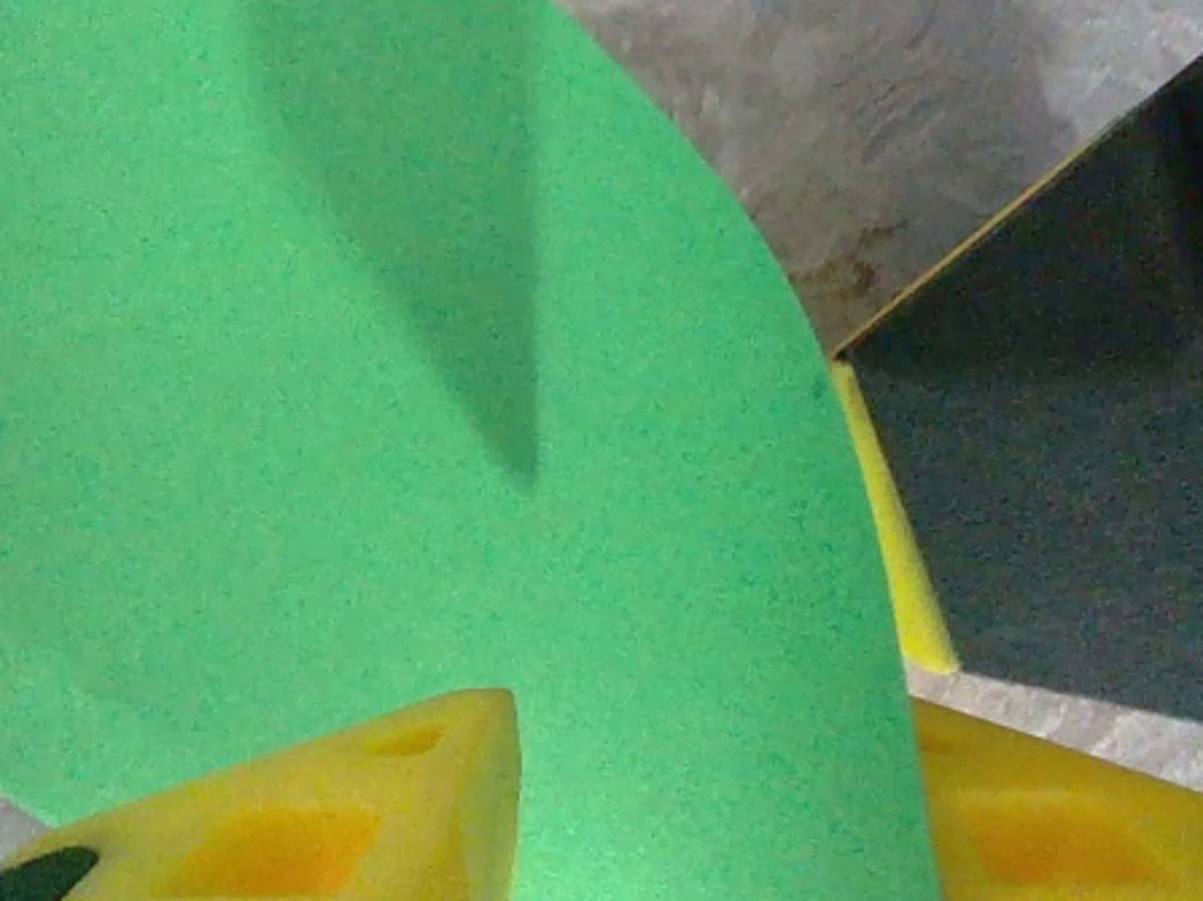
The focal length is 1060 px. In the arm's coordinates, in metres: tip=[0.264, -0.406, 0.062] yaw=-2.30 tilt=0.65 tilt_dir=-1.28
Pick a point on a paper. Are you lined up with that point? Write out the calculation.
Paper: at (316, 297)
Where the gripper would land if it went straight down: (601, 704)
Gap right in the image ≈ -0.030 m
Gap up in the image ≈ 0.042 m
Image right, in the arm's axes = (cos(yaw), sin(yaw)) = (cos(-2.30), sin(-2.30)) = (-0.666, -0.746)
Image up, in the arm's axes = (-sin(yaw), cos(yaw)) = (0.746, -0.666)
Move = gap right × image right + gap up × image up = -0.030 × (-0.666, -0.746) + 0.042 × (0.746, -0.666) = (0.051, -0.006) m
New position = tip + move = (0.264, -0.406) + (0.051, -0.006) = (0.315, -0.412) m
Length of the move = √(0.051² + (-0.006)²) = 0.051 m
Lined up (within 0.02 m)? 0.051 ≥ 0.02, so no
